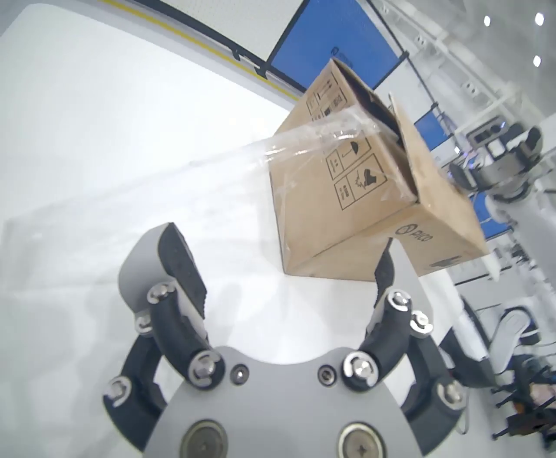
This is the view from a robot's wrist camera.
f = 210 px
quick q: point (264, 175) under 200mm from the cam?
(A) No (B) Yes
A
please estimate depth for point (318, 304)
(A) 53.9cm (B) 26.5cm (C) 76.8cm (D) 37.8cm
B
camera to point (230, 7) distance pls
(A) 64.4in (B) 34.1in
A
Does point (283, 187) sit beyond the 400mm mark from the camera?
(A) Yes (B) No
B
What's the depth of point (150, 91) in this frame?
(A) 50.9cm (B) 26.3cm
B
